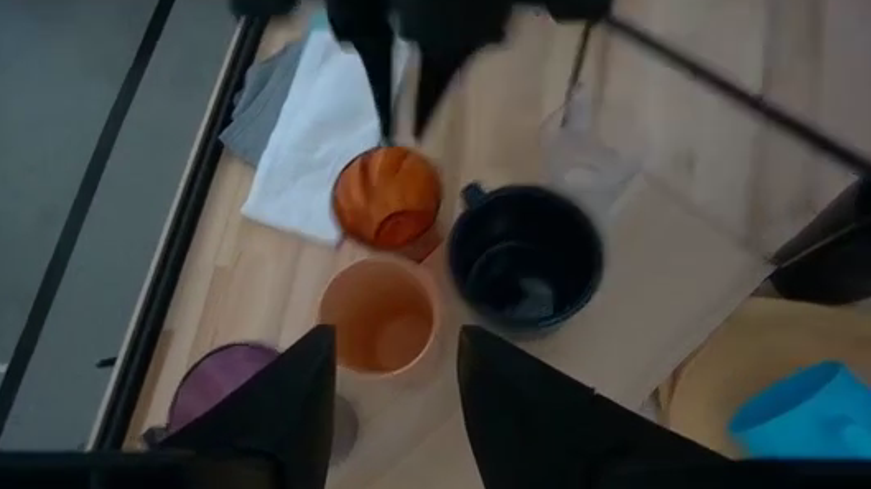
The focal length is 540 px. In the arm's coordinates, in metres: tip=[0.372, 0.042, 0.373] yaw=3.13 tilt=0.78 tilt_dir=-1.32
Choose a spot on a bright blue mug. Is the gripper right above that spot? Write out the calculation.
Bright blue mug: pixel (812, 417)
Where the gripper would land: (482, 457)
Offset right in the picture ≈ 0.206 m
Offset up in the picture ≈ 0.016 m
Picture right, in the arm's axes = (cos(yaw), sin(yaw)) = (cos(3.13), sin(3.13)) = (-1.000, 0.012)
Picture up, in the arm's axes = (-sin(yaw), cos(yaw)) = (-0.012, -1.000)
Move = offset right * picture right + offset up * picture up = 0.206 * (-1.000, 0.012) + 0.016 * (-0.012, -1.000) = (-0.206, -0.014) m
Target = tip + move = (0.372, 0.042) + (-0.206, -0.014) = (0.166, 0.028) m
Distance to move = sqrt((-0.206)^2 + (-0.014)^2) = 0.206 m
Lined up (within 0.02 m)? 0.206 >= 0.02, so no
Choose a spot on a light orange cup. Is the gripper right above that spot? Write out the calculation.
Light orange cup: pixel (381, 305)
Where the gripper would land: (482, 457)
Offset right in the picture ≈ -0.058 m
Offset up in the picture ≈ 0.098 m
Picture right, in the arm's axes = (cos(yaw), sin(yaw)) = (cos(3.13), sin(3.13)) = (-1.000, 0.012)
Picture up, in the arm's axes = (-sin(yaw), cos(yaw)) = (-0.012, -1.000)
Move = offset right * picture right + offset up * picture up = -0.058 * (-1.000, 0.012) + 0.098 * (-0.012, -1.000) = (0.057, -0.099) m
Target = tip + move = (0.372, 0.042) + (0.057, -0.099) = (0.429, -0.057) m
Distance to move = sqrt(0.057^2 + (-0.099)^2) = 0.114 m
Lined up (within 0.02 m)? 0.114 >= 0.02, so no
